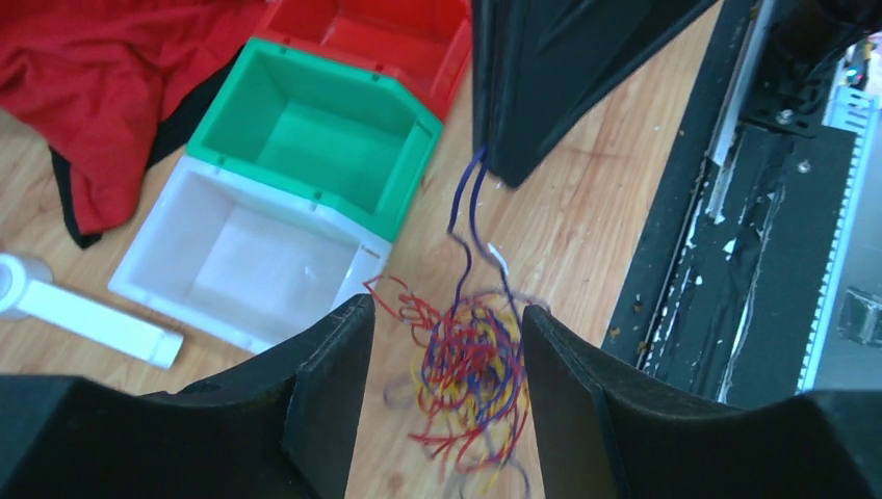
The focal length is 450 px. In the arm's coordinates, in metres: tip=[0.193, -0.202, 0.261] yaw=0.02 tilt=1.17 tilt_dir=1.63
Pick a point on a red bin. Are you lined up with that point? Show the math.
Red bin: at (403, 38)
Going straight down, the gripper lands at: (472, 361)
Error right in the image ≈ -0.074 m
Error up in the image ≈ 0.330 m
Image right, in the arm's axes = (cos(yaw), sin(yaw)) = (cos(0.02), sin(0.02)) = (1.000, 0.020)
Image up, in the arm's axes = (-sin(yaw), cos(yaw)) = (-0.020, 1.000)
Move = error right · image right + error up · image up = -0.074 · (1.000, 0.020) + 0.330 · (-0.020, 1.000) = (-0.081, 0.329) m
Target = tip + move = (0.193, -0.202) + (-0.081, 0.329) = (0.112, 0.127) m
Distance to move = √((-0.081)² + 0.329²) = 0.339 m
Lined up (within 0.02 m)? 0.339 ≥ 0.02, so no
